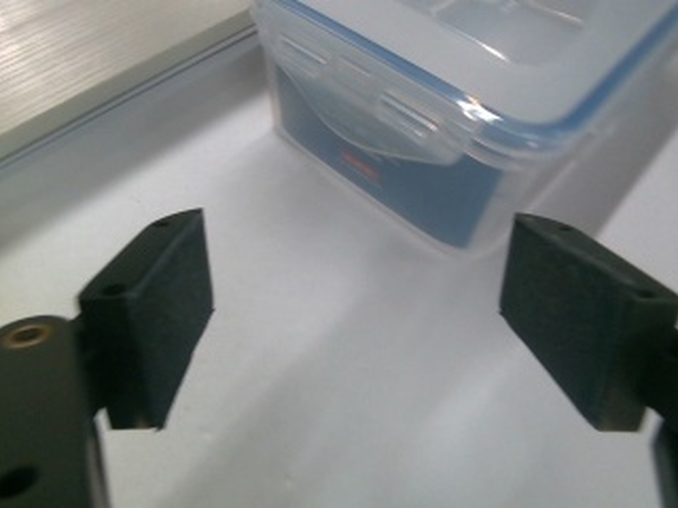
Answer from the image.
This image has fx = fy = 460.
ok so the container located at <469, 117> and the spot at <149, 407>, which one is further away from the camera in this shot the container located at <469, 117>
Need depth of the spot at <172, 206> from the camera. 18.1 centimetres
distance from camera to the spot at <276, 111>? 20.0 centimetres
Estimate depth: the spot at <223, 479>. 12.8 centimetres
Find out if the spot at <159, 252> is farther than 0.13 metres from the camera no
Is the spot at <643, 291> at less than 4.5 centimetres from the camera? no
